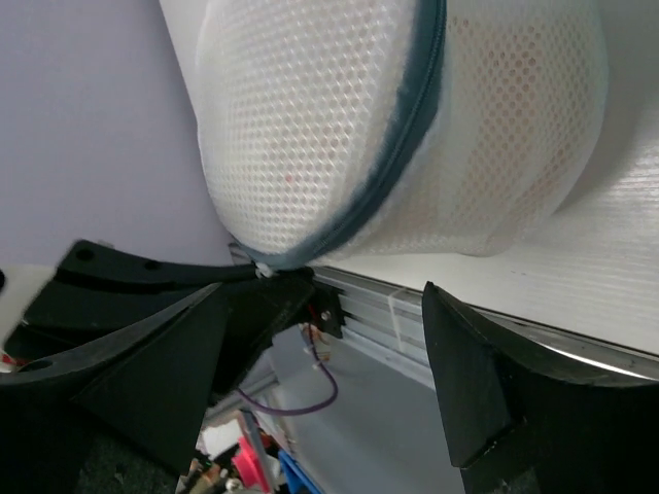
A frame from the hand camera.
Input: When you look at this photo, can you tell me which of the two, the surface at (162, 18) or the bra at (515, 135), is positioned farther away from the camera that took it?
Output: The farther one is the surface at (162, 18).
